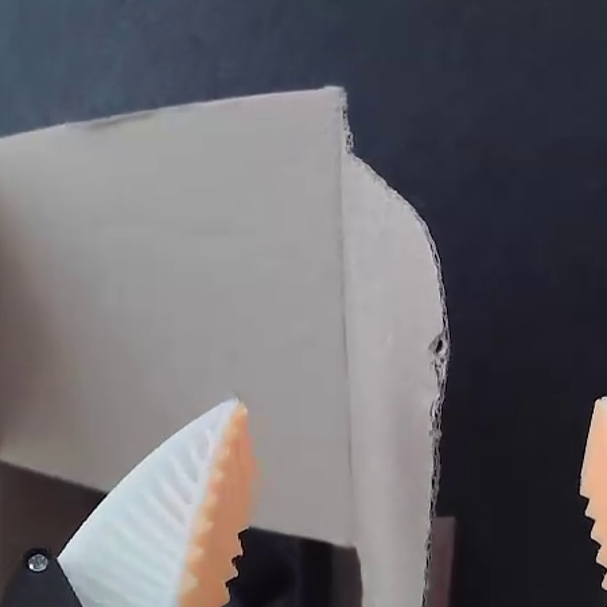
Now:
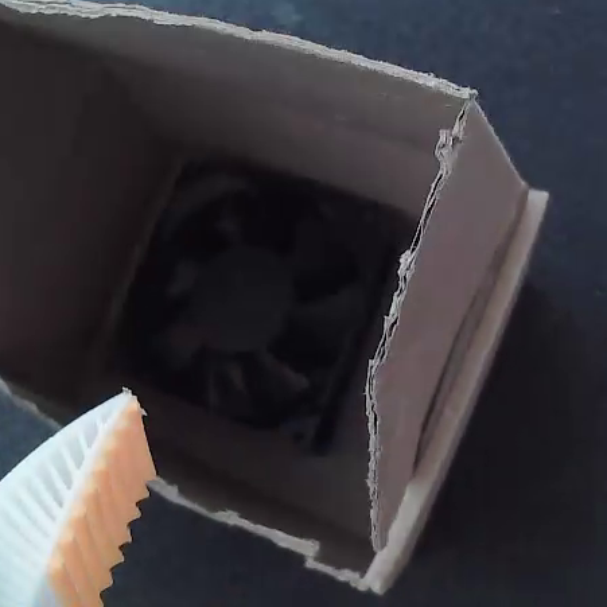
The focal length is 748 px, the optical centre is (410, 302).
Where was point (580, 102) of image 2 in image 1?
[466, 305]
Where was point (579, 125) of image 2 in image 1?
[470, 335]
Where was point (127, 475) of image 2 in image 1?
on the gripper
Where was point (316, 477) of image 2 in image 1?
out of view
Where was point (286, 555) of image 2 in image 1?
out of view
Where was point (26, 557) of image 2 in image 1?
on the gripper
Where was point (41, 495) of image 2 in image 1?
on the gripper
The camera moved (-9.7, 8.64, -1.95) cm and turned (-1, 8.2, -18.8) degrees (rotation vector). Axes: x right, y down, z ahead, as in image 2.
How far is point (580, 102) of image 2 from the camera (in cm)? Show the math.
Match in image 1: (466, 305)
Lens distortion: too large to triangulate
Depth by eye ≈ 31.7 cm
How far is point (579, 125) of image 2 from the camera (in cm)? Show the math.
Match in image 1: (470, 335)
Lens distortion: too large to triangulate
Depth by eye ≈ 31.4 cm
